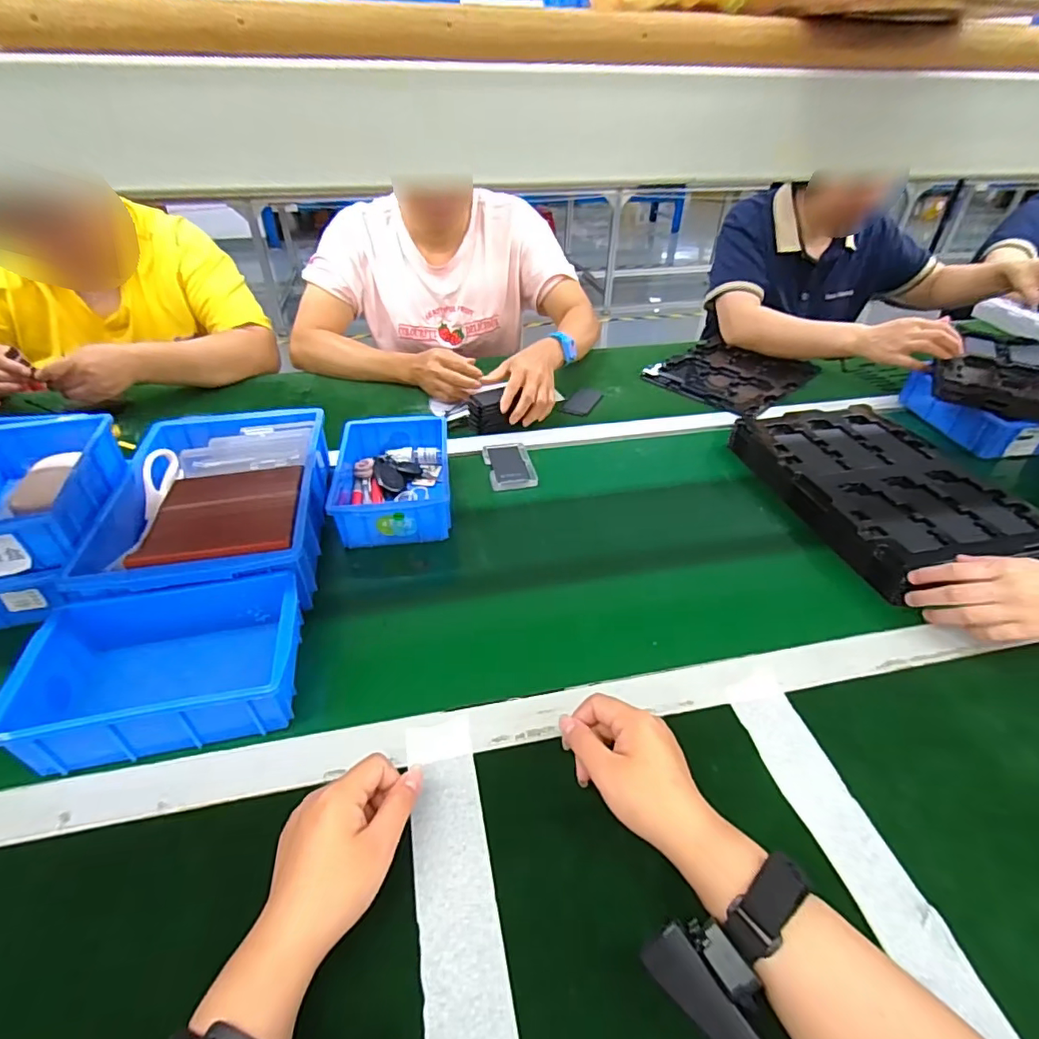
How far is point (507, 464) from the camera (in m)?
0.740
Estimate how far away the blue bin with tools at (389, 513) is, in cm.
67.5
